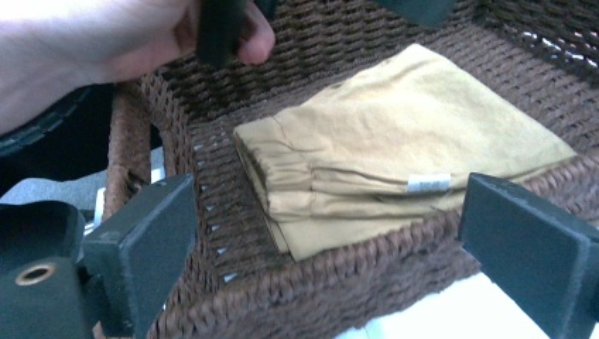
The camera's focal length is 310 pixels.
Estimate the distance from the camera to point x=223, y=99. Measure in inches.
It's roughly 13.4 in from the lens.
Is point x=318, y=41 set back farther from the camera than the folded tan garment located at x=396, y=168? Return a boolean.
True
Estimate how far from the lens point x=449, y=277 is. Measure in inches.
Around 7.2 in.
